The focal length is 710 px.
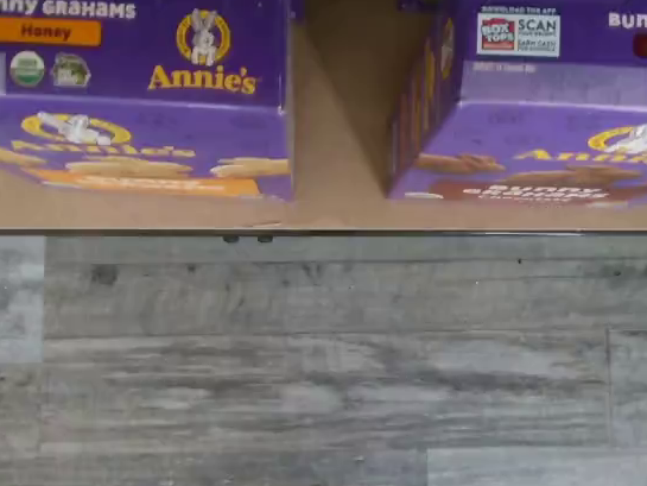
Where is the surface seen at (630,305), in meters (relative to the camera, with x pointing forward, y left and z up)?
(0.480, -0.207, -0.042)

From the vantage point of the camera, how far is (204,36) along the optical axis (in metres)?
0.211

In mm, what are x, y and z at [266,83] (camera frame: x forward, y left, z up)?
(212, 17, 47)

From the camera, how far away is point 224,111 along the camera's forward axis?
0.214 m

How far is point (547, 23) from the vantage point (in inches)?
8.41

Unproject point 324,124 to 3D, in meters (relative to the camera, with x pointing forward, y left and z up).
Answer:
(0.414, -0.001, 0.069)

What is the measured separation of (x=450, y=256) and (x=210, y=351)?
17.1 cm

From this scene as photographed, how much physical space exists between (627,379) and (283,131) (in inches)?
13.67

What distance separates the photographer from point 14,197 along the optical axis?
0.406 m

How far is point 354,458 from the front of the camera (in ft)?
1.531

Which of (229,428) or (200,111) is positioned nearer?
(200,111)

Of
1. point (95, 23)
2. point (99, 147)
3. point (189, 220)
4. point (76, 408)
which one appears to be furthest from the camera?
point (76, 408)

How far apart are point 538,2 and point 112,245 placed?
1.105 feet

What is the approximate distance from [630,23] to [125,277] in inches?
13.82

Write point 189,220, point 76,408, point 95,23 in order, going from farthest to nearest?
point 76,408 → point 189,220 → point 95,23

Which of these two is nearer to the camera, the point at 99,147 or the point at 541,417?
the point at 99,147

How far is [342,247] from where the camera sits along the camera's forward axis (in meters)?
0.478

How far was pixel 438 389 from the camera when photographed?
472 millimetres

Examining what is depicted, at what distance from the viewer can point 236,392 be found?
46.8cm

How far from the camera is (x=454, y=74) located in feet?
0.725

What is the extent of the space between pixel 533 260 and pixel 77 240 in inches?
11.91

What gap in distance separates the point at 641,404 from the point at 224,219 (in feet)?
0.988

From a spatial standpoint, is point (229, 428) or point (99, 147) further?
point (229, 428)
